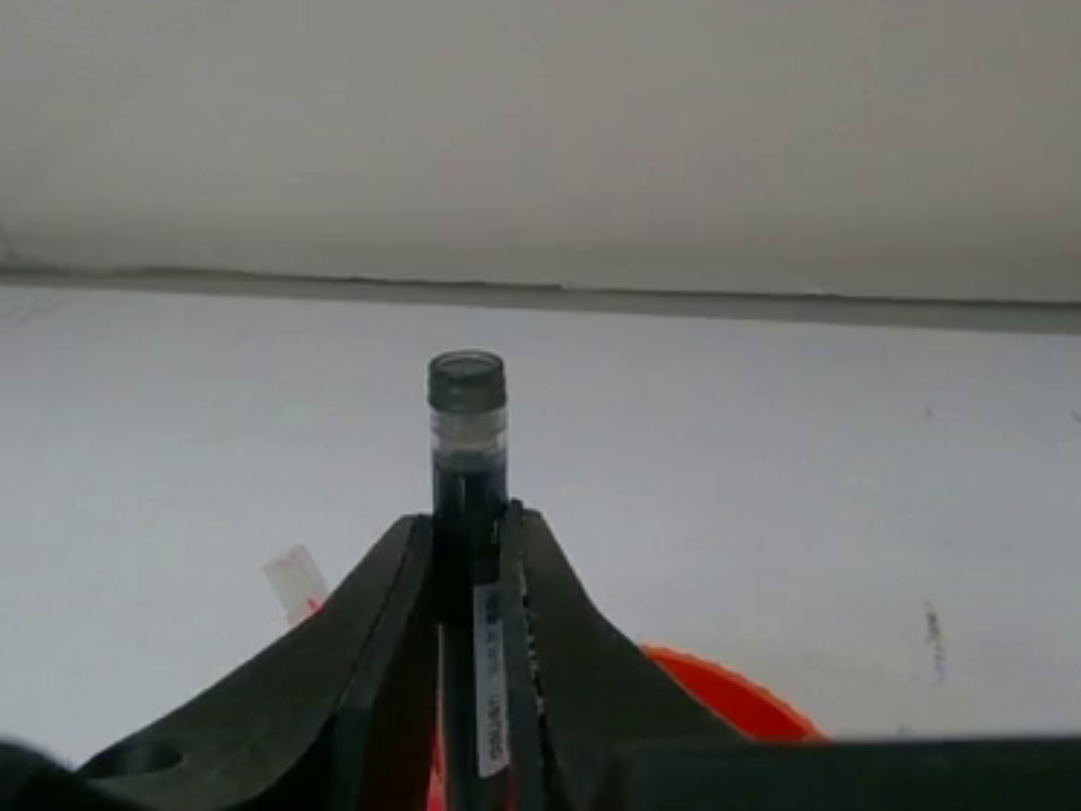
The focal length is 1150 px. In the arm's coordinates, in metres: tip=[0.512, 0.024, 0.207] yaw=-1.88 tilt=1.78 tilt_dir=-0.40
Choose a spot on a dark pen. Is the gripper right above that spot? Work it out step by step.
Dark pen: at (469, 431)
Going straight down, the gripper lands at: (473, 537)
Error right in the image ≈ 0.007 m
Error up in the image ≈ -0.003 m
Image right, in the arm's axes = (cos(yaw), sin(yaw)) = (cos(-1.88), sin(-1.88)) = (-0.304, -0.953)
Image up, in the arm's axes = (-sin(yaw), cos(yaw)) = (0.953, -0.304)
Move = error right × image right + error up × image up = 0.007 × (-0.304, -0.953) + (-0.003) × (0.953, -0.304) = (-0.005, -0.006) m
Goal = tip + move = (0.512, 0.024) + (-0.005, -0.006) = (0.507, 0.018) m
Length of the move = √((-0.005)² + (-0.006)²) = 0.008 m
Lined up (within 0.02 m)? 0.008 < 0.02, so yes
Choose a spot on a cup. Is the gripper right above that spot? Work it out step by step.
Cup: at (748, 701)
Going straight down, the gripper lands at: (473, 537)
Error right in the image ≈ 0.016 m
Error up in the image ≈ 0.032 m (measured parallel to the ground, though from here the point appears below the landing spot)
Image right, in the arm's axes = (cos(yaw), sin(yaw)) = (cos(-1.88), sin(-1.88)) = (-0.304, -0.953)
Image up, in the arm's axes = (-sin(yaw), cos(yaw)) = (0.953, -0.304)
Move = error right × image right + error up × image up = 0.016 × (-0.304, -0.953) + 0.032 × (0.953, -0.304) = (0.026, -0.025) m
Goal = tip + move = (0.512, 0.024) + (0.026, -0.025) = (0.538, -0.001) m
Length of the move = √(0.026² + (-0.025)²) = 0.036 m
Lined up (within 0.02 m)? 0.036 ≥ 0.02, so no
